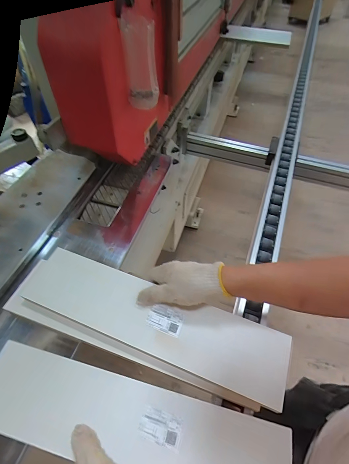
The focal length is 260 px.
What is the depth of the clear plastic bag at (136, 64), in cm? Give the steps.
Edge pixels: (132, 9), (146, 110)
Real size ≈ 19.8 cm
Size in pixels = √((146 - 132)² + (110 - 9)²) = 102 px
Depth = focal length · real size / size in pixels = 260 · 19.8 / 102 = 50.5 cm
